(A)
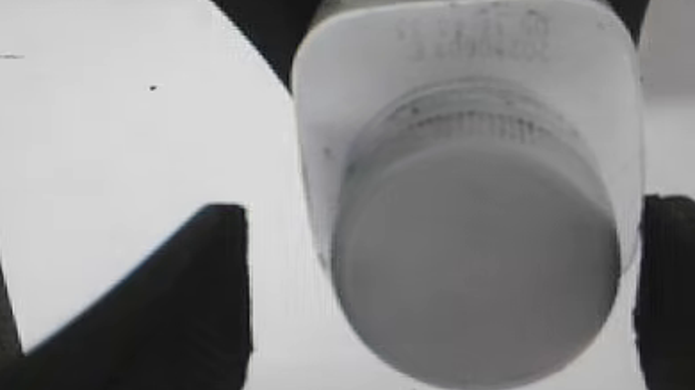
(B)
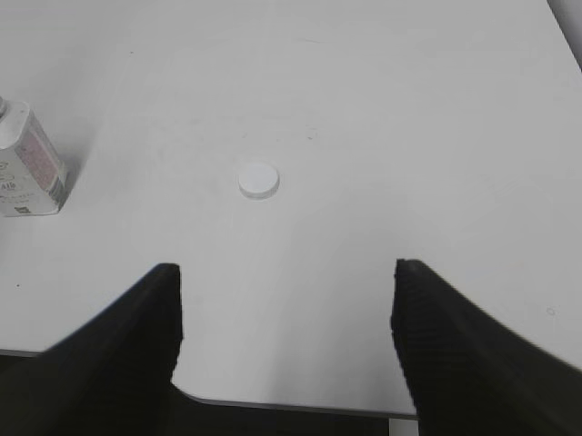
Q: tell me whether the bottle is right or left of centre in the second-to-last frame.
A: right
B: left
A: A: right
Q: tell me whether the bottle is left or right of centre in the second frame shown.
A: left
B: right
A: A: left
